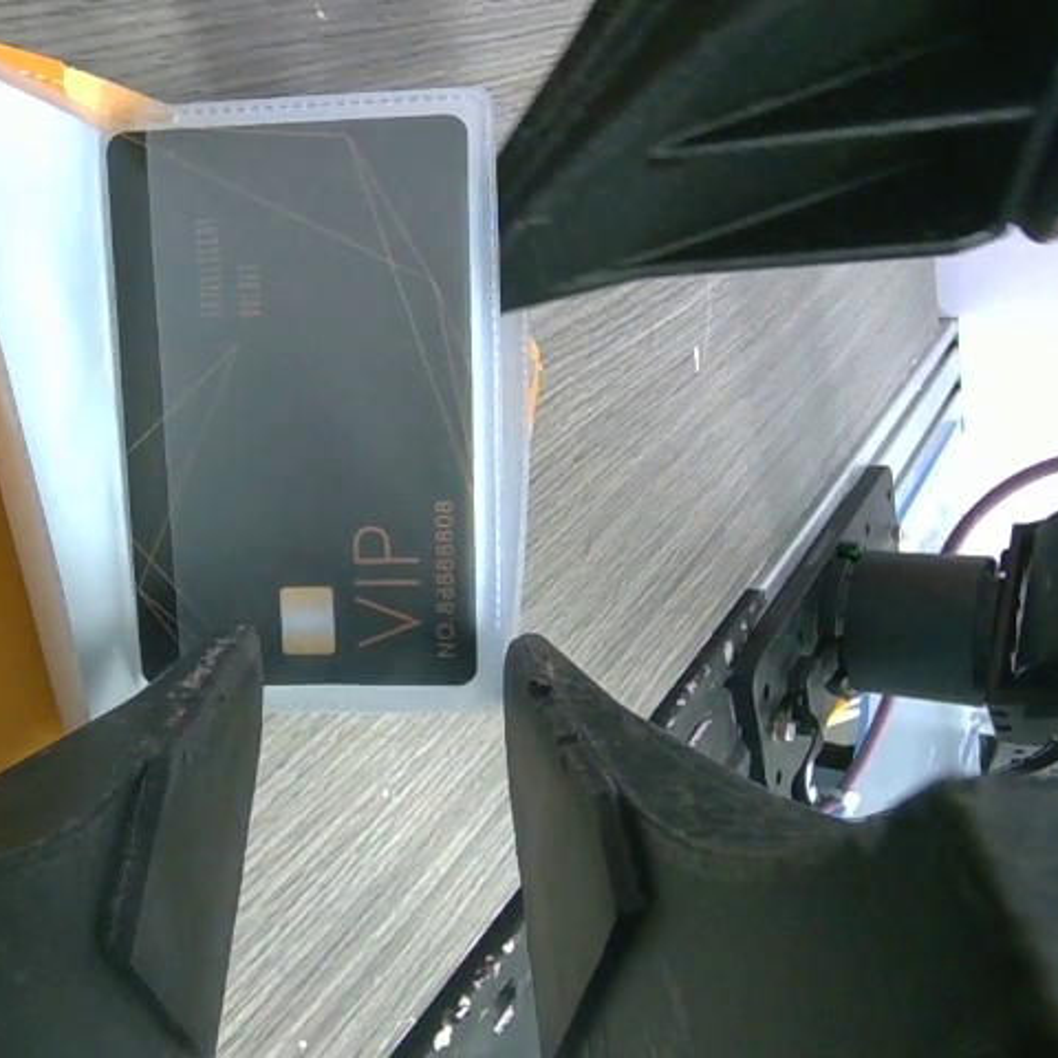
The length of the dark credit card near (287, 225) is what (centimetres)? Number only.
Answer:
8.4
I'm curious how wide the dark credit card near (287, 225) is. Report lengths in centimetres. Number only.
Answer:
5.3
